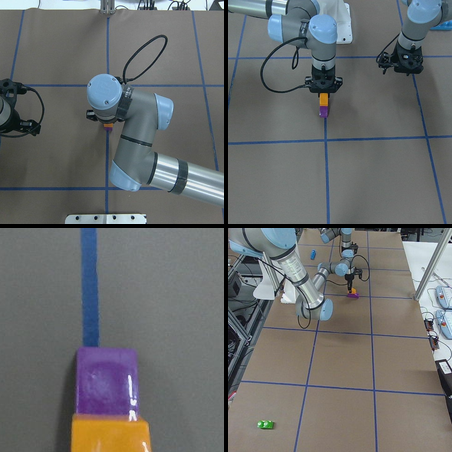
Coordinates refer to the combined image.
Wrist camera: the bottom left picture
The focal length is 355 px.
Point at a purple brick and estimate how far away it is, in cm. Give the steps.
Position in the image: (106, 381)
Opposite edges: (76, 382), (138, 383)
Size in pixels = sqrt((138 - 76)^2 + (383 - 382)^2) = 62 px
Physical size ≈ 3.1 cm
Depth = focal length * physical size / size in pixels = 355 * 3.1 / 62 = 17.8 cm
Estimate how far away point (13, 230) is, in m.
0.216
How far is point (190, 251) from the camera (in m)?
0.216
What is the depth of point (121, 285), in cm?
21.3
